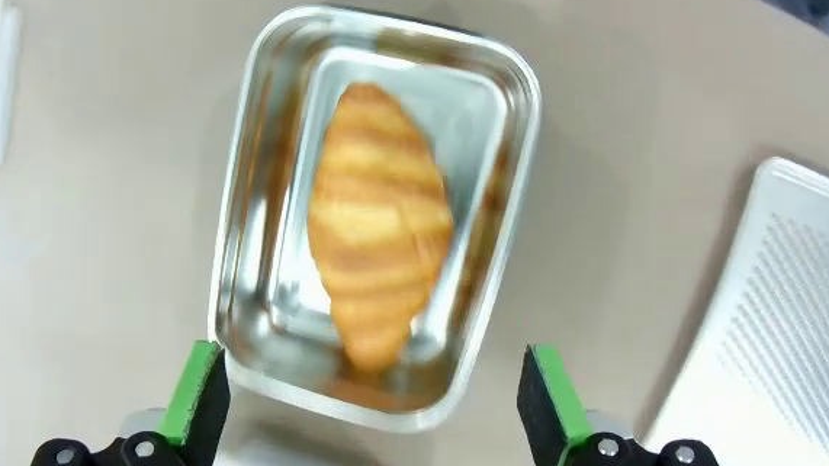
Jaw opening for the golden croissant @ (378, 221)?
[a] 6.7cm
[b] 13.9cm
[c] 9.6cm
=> a
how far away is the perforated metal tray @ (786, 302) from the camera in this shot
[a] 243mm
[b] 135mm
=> a
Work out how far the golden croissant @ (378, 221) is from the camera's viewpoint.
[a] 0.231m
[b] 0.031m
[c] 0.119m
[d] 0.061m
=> a
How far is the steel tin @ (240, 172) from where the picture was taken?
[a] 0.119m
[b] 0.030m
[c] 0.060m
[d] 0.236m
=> d
